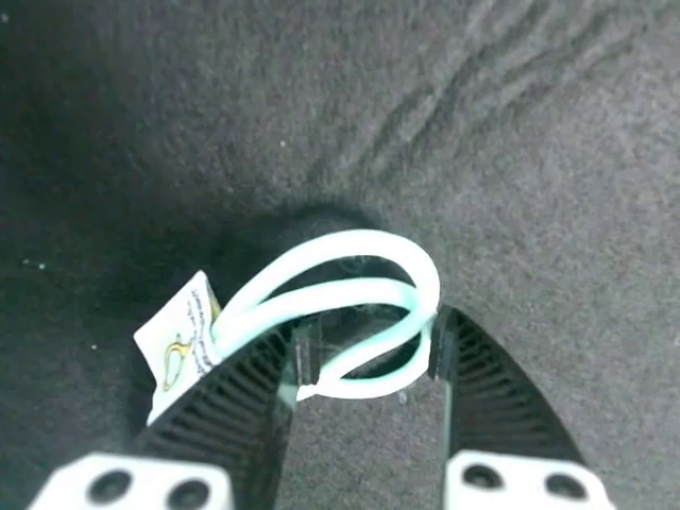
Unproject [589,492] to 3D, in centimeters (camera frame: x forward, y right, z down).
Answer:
(7.2, 3.8, 3.6)

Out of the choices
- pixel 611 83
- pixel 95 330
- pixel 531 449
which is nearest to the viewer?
pixel 531 449

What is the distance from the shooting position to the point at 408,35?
109mm

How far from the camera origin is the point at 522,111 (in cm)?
11.4

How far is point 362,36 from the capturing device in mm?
110

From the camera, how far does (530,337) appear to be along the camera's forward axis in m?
0.141

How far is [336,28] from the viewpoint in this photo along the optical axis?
0.362 ft

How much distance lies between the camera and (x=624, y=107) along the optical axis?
11.3cm

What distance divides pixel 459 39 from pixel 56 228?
11.6 centimetres

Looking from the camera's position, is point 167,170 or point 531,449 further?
point 167,170

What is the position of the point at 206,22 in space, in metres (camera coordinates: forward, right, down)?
(0.113, -0.030, -0.052)

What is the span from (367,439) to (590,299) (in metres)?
0.083

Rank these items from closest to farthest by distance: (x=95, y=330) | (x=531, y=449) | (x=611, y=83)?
(x=531, y=449), (x=611, y=83), (x=95, y=330)

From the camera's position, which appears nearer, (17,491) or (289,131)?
(289,131)

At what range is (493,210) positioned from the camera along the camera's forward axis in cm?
12.5

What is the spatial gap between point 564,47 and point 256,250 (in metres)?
0.090

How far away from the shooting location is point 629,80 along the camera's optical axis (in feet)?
0.362

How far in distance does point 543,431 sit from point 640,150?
74 mm

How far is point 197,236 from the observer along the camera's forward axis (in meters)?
0.133

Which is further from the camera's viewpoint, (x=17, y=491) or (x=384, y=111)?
(x=17, y=491)

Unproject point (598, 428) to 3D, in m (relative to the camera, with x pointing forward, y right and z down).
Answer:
(0.153, 0.084, 0.057)

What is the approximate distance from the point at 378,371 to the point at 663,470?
0.103 meters

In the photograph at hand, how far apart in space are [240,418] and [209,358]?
4.0 centimetres
